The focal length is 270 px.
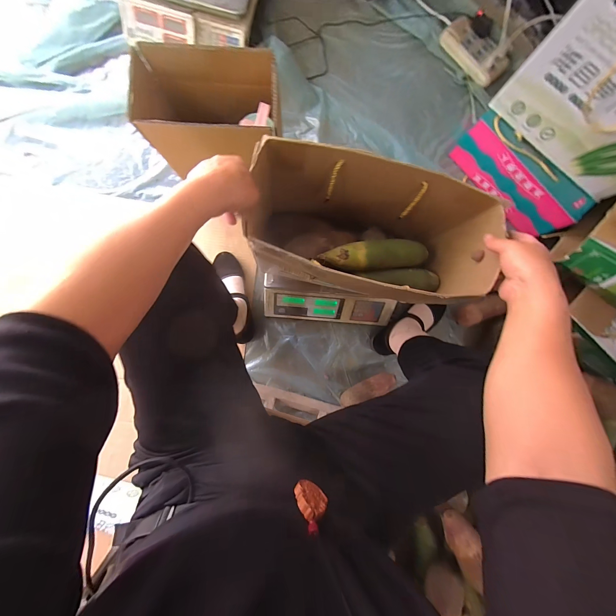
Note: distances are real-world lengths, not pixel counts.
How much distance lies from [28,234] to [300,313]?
0.80 m

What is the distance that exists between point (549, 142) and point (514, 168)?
7.3 centimetres

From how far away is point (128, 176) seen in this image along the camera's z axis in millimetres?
733

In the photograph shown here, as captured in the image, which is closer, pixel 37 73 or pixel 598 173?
pixel 598 173

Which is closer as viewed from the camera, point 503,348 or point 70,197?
point 503,348

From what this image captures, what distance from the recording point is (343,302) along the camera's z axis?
67.9 cm

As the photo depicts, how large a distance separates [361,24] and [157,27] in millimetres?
565

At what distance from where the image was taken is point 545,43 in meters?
0.49

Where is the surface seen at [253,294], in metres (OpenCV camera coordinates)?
(-0.149, -0.037, 0.732)

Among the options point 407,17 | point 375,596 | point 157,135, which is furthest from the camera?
point 407,17

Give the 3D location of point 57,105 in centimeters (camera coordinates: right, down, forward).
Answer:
(-67.4, -54.5, 71.5)

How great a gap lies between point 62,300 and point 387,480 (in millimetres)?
363

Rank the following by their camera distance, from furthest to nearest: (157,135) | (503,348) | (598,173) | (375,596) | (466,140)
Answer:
1. (466,140)
2. (598,173)
3. (157,135)
4. (503,348)
5. (375,596)

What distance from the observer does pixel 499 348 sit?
0.991 ft

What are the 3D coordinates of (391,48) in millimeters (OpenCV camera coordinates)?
(238, -737, 758)

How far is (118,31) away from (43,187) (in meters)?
0.48

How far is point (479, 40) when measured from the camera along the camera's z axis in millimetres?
757

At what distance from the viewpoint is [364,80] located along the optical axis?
0.76 meters

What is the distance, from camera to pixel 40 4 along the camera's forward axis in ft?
2.39

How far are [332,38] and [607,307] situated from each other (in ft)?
3.34

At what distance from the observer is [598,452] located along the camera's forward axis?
0.22 metres

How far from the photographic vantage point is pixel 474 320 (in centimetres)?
69.9

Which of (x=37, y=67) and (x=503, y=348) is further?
(x=37, y=67)
